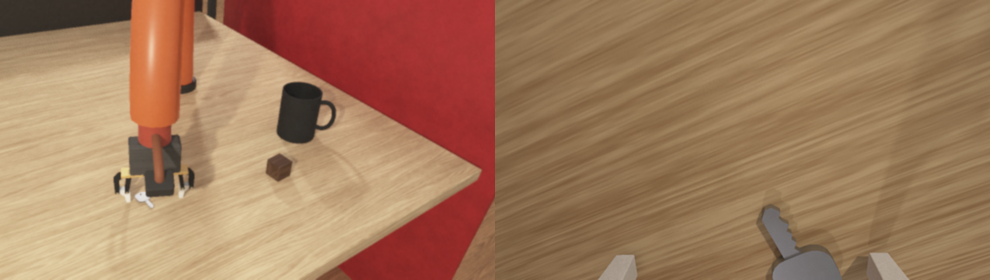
Tell me whether the surface at (980, 78) is closer to the camera than the key @ (795, 256).
a) No
b) Yes
b) Yes

Tell me whether the surface at (784, 235) is closer to the camera than the surface at (803, 29).
a) No
b) Yes
a) No

From where this photo was taken, how far away is the surface at (581, 124)?
a) 18 cm
b) 10 cm
c) 6 cm
d) 3 cm
b) 10 cm

Which of the surface at (697, 252) or the surface at (792, 15) is the shorter distance from the camera?
a) the surface at (697, 252)
b) the surface at (792, 15)
b) the surface at (792, 15)

Is the gap between the camera and the surface at (587, 113) smaller than 6.7 cm?
a) No
b) Yes
a) No

What's the length of the vector from the key @ (795, 256) to the surface at (784, 235) in cm? A rough figure will do.
1 cm.

